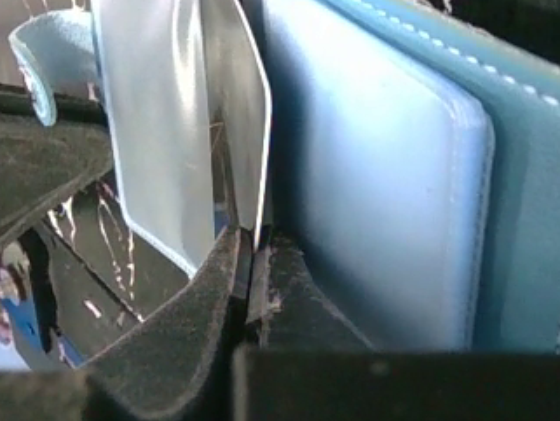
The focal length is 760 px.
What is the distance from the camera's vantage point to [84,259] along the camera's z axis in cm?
28.9

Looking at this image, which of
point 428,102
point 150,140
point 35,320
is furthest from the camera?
point 35,320

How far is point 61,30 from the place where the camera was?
20.4 cm

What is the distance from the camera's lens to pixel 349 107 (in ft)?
0.398

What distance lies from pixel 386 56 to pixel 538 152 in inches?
1.06

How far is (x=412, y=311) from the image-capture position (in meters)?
0.121

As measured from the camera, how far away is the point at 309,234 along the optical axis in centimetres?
14.2

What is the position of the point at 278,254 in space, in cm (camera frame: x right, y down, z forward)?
(0.0, 0.7, 12.7)

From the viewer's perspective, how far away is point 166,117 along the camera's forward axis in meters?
0.179

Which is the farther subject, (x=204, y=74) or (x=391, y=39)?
(x=204, y=74)

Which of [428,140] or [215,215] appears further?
[215,215]

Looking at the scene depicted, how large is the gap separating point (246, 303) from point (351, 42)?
4.3 cm

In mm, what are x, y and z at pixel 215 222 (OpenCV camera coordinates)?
(-15, 3, 177)

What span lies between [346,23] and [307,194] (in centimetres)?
3.5

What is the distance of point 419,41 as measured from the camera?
10.7 cm

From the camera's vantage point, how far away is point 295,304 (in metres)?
0.102

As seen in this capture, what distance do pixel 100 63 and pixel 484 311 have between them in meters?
0.121

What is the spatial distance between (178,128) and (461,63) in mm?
89

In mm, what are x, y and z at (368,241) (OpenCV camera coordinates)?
(15, 5, 126)

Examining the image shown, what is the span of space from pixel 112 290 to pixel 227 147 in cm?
13.7

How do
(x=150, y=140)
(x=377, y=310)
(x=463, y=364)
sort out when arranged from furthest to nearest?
(x=150, y=140)
(x=377, y=310)
(x=463, y=364)

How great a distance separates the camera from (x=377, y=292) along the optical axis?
0.421 ft

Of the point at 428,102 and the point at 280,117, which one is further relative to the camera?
the point at 280,117
